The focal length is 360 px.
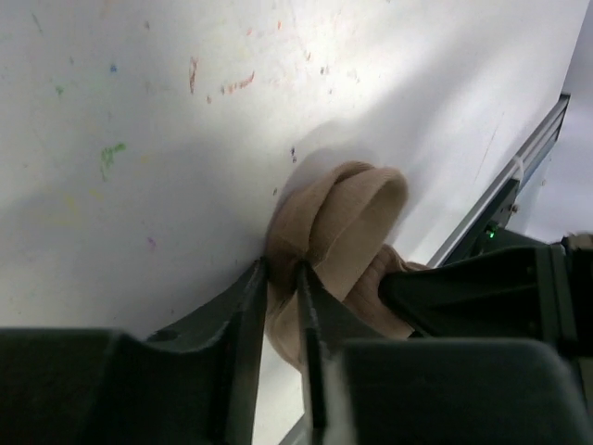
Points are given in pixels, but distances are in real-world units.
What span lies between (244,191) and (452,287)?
0.116m

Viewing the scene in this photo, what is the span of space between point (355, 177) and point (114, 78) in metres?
0.096

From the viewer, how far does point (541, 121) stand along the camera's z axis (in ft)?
1.517

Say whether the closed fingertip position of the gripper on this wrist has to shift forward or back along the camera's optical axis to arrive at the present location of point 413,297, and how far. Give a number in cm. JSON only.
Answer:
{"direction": "forward", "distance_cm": 3.4}

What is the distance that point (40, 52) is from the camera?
0.075m

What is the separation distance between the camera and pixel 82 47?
8.0 centimetres

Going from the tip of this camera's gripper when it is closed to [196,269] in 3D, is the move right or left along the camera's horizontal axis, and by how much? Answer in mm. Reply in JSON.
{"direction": "left", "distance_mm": 29}

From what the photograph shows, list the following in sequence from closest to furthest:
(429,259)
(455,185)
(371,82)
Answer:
(371,82)
(455,185)
(429,259)

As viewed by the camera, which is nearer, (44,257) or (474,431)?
(474,431)

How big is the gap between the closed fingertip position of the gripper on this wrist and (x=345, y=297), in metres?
0.061

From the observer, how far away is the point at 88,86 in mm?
83

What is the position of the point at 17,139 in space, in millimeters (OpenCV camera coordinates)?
(-60, -18, 77)

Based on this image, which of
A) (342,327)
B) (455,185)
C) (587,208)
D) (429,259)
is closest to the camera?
(342,327)

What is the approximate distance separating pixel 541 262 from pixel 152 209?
0.155m

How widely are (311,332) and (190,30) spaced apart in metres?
0.083

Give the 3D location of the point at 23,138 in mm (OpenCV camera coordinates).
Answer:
(-59, -19, 78)

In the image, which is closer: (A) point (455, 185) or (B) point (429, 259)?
(A) point (455, 185)

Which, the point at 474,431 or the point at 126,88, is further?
the point at 126,88

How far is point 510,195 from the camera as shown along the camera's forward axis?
0.414m

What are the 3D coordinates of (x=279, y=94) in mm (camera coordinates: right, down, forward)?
(-5, -45, 126)

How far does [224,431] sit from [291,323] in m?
0.091

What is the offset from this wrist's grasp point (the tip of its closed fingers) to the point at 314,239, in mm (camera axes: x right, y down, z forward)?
(14, -12, -4)

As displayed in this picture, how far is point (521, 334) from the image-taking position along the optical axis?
0.150m

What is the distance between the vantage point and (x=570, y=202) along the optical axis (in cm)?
58.8

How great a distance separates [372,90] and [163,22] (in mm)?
101

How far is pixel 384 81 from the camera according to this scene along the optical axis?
168mm

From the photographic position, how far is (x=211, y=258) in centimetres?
13.1
